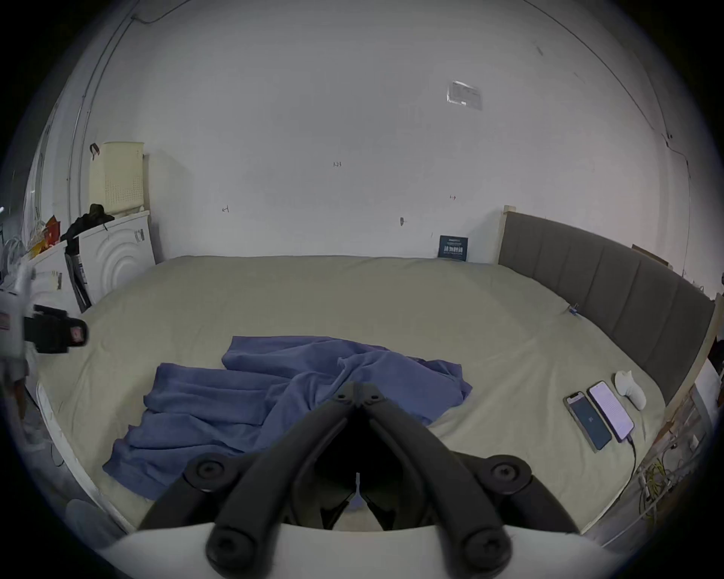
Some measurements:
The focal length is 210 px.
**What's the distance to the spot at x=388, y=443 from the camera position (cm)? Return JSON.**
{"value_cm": 6.3}

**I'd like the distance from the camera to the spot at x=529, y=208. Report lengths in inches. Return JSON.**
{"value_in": 39.4}

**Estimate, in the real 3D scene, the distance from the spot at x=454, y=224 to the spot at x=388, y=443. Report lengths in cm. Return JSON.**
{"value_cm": 118.2}

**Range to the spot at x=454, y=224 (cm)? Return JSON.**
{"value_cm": 105.7}

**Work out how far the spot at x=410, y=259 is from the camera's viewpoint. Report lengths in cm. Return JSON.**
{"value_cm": 102.0}

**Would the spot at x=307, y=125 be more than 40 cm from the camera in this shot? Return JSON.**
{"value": true}

